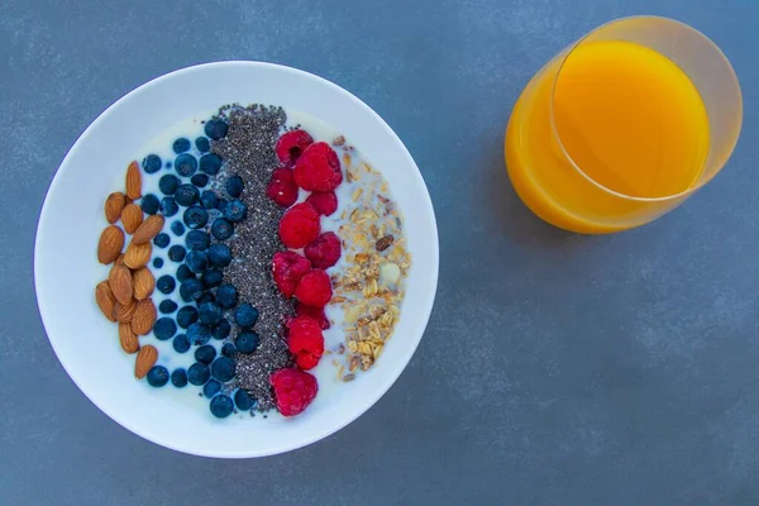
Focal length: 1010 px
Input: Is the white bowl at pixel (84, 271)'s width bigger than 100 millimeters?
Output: Yes.
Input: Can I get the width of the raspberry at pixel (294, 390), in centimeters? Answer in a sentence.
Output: The raspberry at pixel (294, 390) is roughly 2.1 centimeters across.
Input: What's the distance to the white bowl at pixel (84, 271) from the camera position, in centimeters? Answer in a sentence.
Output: The depth of the white bowl at pixel (84, 271) is 47.6 centimeters.
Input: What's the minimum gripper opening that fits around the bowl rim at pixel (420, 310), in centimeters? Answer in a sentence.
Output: In reality, the bowl rim at pixel (420, 310) is 18.1 centimeters wide.
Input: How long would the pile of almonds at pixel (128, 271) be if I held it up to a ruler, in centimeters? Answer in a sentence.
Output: The real-world length of the pile of almonds at pixel (128, 271) comes to approximately 9.9 centimeters.
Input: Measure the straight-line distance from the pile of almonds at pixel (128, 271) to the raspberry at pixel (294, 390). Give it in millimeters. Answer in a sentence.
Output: The raspberry at pixel (294, 390) lies at a distance from the pile of almonds at pixel (128, 271) of about 96 millimeters.
